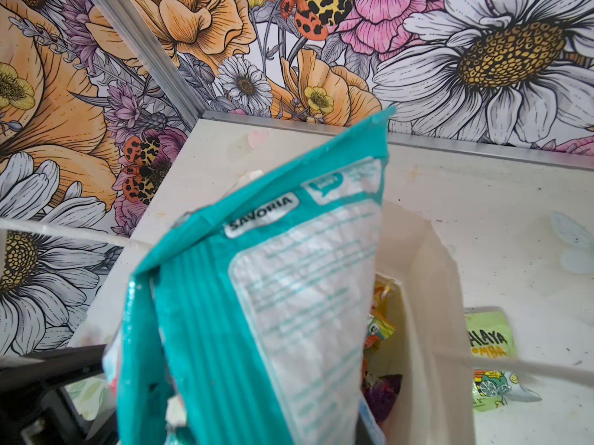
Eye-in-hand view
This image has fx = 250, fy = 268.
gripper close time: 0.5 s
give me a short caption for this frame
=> Packet held over a bag
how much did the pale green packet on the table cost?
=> Can't tell the price from the photo.
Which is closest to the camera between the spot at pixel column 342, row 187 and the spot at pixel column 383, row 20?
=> spot at pixel column 342, row 187
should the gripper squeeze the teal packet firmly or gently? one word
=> Gently
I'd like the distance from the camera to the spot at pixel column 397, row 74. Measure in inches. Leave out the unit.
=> 15.7
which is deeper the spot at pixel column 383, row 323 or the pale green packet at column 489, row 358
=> pale green packet at column 489, row 358
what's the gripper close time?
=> 0.5 s
